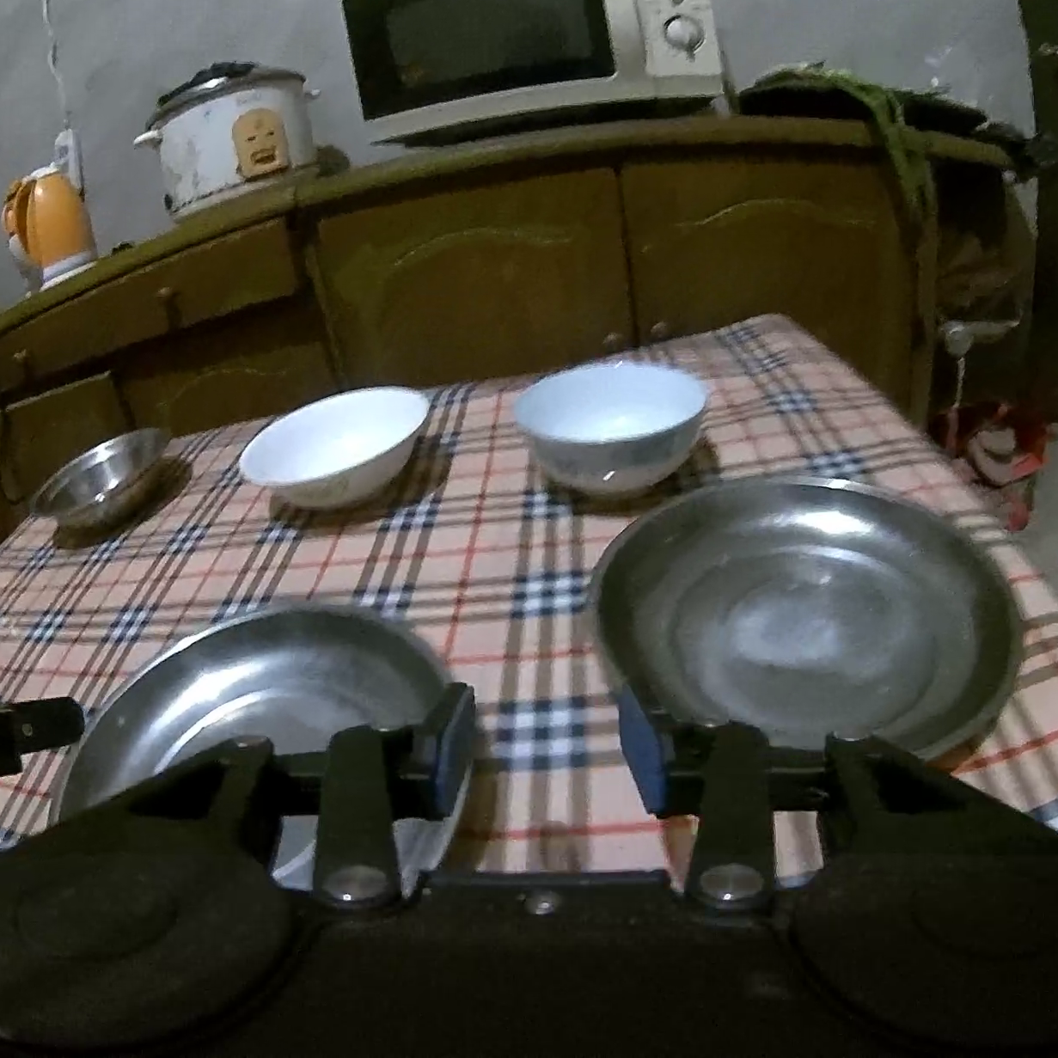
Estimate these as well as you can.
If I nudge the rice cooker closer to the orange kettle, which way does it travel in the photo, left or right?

Left

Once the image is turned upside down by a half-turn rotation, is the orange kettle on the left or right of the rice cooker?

Right

